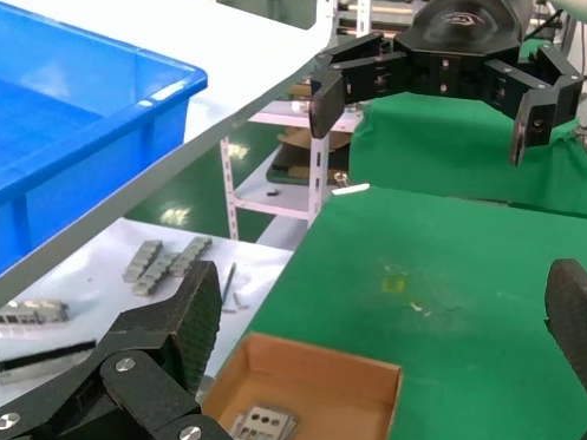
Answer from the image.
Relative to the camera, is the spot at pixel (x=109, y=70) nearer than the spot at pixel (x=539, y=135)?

no

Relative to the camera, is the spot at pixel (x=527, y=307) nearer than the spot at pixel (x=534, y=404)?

no

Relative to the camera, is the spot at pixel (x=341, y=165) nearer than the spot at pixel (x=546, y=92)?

no

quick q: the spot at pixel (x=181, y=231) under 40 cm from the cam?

no

